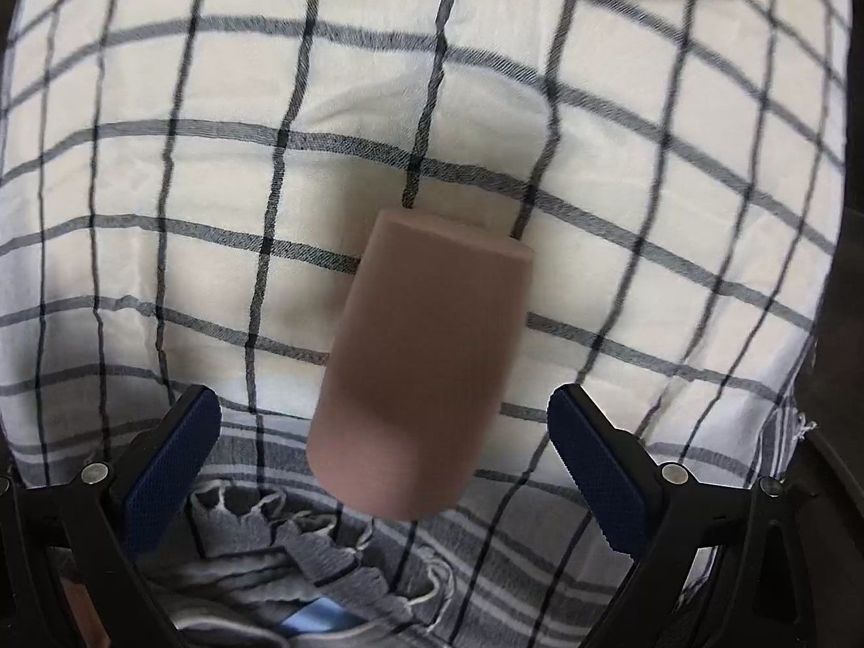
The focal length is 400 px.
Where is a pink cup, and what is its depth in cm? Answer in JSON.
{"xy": [416, 381], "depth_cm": 12.0}
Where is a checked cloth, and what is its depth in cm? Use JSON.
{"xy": [312, 87], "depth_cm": 15.6}
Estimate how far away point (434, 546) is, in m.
0.238
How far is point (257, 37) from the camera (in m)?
0.151
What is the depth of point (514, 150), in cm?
15.3
